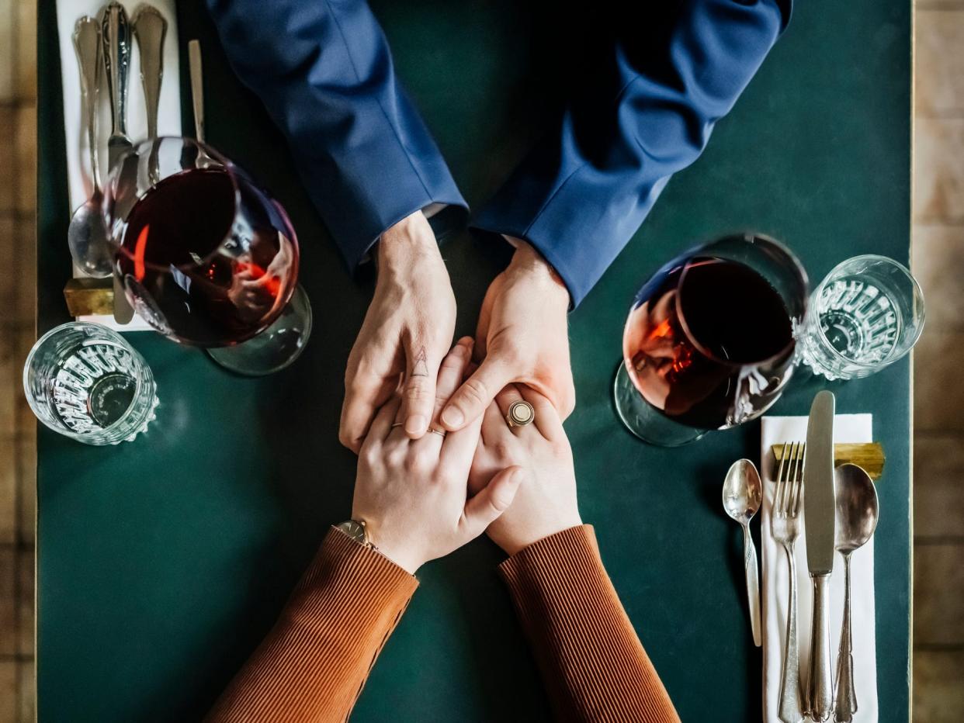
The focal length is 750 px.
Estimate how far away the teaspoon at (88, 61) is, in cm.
66.7
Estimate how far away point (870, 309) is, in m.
0.674
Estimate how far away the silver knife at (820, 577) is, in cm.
62.4
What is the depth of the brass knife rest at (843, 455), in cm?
65.6
